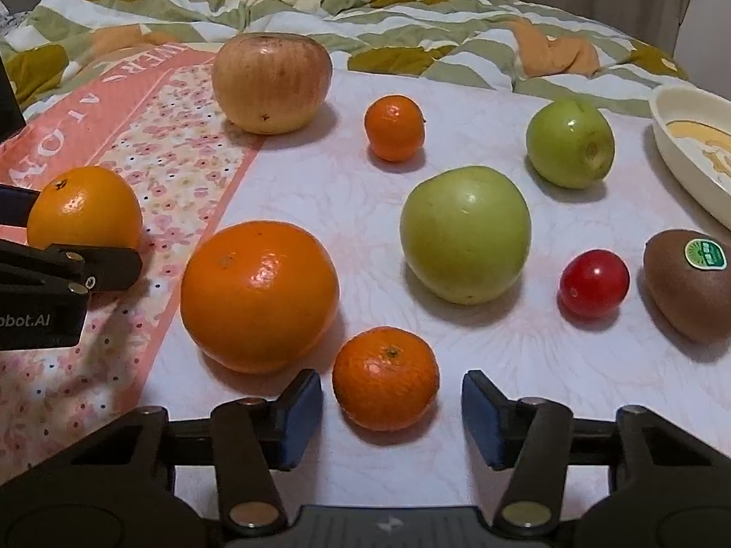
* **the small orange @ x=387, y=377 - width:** 3.5 centimeters
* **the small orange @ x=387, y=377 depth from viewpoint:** 14.3 centimeters
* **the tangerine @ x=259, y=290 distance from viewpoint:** 14.7 centimeters
